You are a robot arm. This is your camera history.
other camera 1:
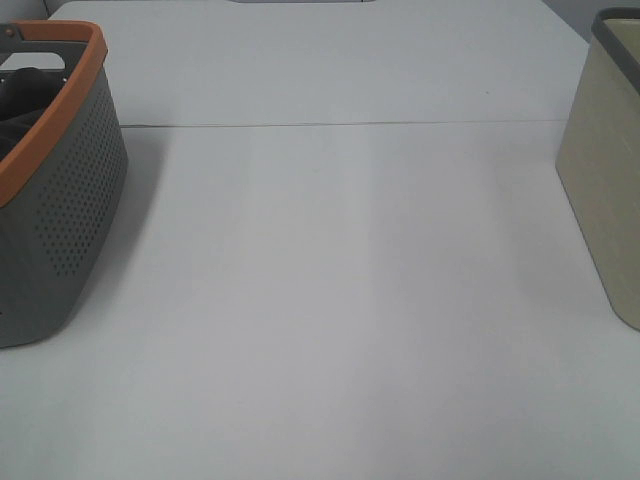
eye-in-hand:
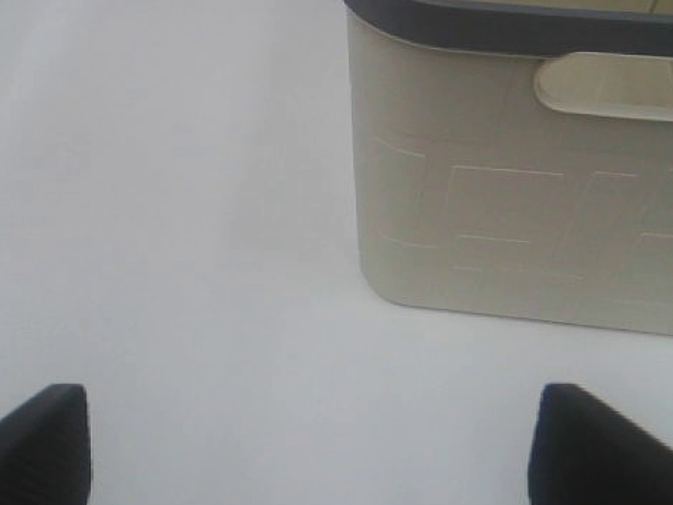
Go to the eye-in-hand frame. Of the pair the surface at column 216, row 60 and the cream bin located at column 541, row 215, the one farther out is the surface at column 216, row 60.
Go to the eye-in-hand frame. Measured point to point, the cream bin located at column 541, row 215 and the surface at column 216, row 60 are 32.1 cm apart.
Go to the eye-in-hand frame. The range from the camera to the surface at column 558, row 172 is 30.4 cm.
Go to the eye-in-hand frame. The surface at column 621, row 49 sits 24.7 cm from the camera.
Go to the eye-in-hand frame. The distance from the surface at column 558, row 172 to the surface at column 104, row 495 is 25.7 cm.
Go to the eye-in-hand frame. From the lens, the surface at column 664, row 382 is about 38.9 cm away.
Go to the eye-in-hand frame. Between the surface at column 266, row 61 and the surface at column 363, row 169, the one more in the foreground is the surface at column 363, row 169.
